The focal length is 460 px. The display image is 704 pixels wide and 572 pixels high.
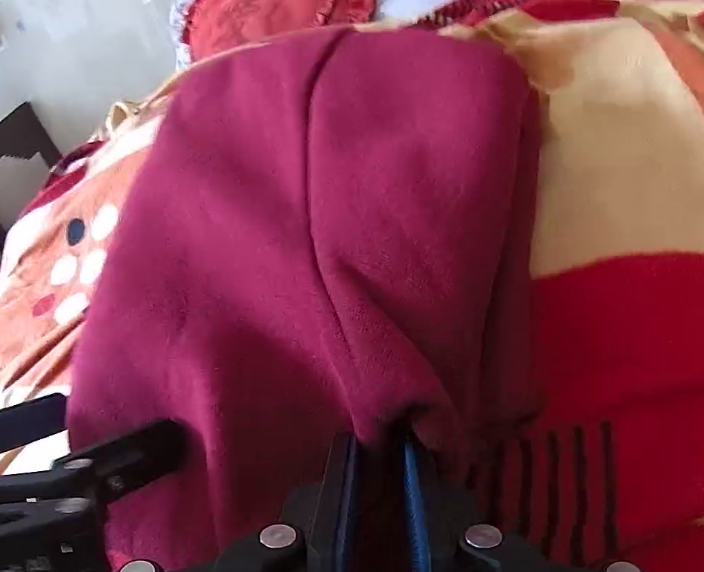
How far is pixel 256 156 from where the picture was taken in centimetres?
18.1

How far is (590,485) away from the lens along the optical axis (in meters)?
0.11

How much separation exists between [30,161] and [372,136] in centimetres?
206.2

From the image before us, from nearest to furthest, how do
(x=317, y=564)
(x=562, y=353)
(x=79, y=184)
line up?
1. (x=317, y=564)
2. (x=562, y=353)
3. (x=79, y=184)

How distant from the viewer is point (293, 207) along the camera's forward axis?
0.16m

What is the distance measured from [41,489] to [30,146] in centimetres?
191.0

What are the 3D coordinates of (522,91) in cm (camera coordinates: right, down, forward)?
(6.5, -7.8, 15.9)

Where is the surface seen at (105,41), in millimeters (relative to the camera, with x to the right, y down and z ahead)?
(-833, -838, 1217)

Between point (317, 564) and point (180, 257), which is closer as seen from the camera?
point (317, 564)

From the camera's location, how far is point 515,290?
14.2 cm

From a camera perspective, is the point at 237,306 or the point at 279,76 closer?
the point at 237,306

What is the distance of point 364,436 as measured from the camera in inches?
4.29

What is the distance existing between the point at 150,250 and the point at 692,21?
1.564 feet

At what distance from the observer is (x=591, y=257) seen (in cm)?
15.2

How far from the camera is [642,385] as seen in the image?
0.12m

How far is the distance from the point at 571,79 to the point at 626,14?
7.27 inches

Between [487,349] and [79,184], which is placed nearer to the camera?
[487,349]

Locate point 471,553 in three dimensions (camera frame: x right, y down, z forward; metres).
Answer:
(0.020, 0.046, 0.067)

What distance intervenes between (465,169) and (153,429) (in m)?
0.13

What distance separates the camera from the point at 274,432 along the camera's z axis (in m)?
0.13

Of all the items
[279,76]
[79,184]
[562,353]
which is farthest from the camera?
[79,184]

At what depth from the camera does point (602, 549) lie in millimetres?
89

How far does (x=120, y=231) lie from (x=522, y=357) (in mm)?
188
